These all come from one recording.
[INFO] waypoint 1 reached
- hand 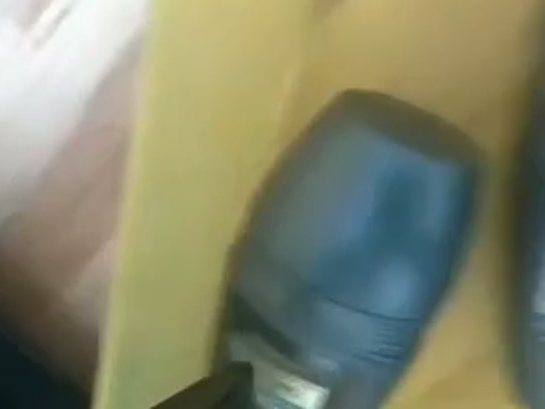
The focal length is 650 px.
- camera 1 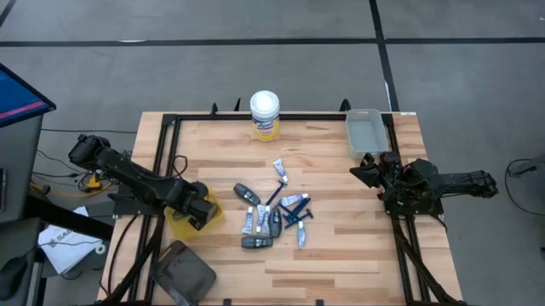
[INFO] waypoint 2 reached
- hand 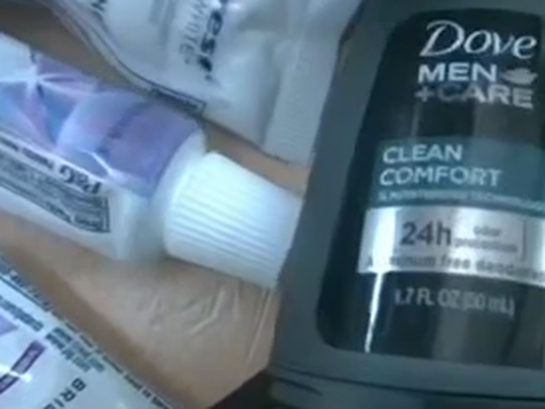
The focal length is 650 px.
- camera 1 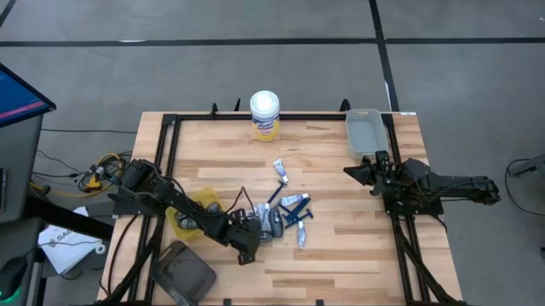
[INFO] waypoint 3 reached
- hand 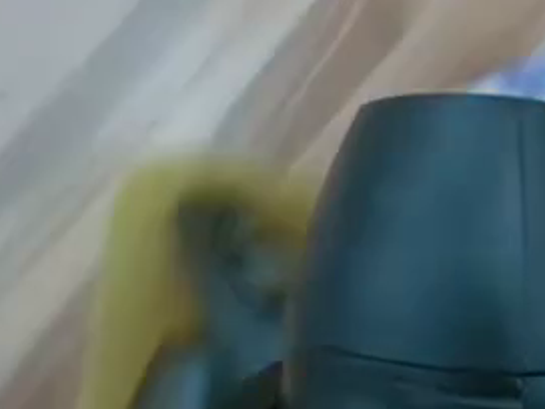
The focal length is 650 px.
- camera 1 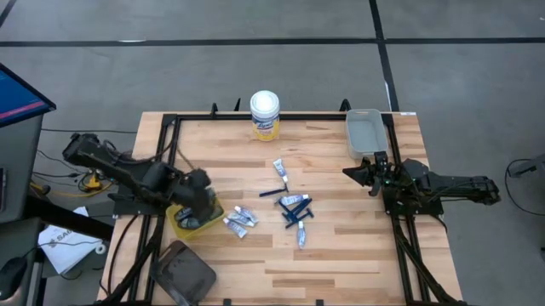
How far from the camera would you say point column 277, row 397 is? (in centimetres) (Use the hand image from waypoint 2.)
7.9 centimetres
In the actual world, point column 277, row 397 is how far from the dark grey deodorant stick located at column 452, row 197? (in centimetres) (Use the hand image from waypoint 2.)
3.2 centimetres
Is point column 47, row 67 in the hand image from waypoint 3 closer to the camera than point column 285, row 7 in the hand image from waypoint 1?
No
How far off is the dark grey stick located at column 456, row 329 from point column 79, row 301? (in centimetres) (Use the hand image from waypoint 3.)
22.6 centimetres
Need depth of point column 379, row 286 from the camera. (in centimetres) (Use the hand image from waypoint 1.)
12.4 centimetres
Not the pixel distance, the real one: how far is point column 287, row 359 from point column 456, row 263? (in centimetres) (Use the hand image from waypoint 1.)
4.0 centimetres
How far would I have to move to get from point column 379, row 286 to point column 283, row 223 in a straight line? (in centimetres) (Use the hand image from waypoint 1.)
2.3 centimetres
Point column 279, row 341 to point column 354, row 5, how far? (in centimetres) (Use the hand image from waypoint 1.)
7.8 centimetres
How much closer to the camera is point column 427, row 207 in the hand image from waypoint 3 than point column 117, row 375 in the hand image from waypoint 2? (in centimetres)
3.2 centimetres
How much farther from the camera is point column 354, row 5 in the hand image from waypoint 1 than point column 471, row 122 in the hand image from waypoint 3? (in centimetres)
7.6 centimetres
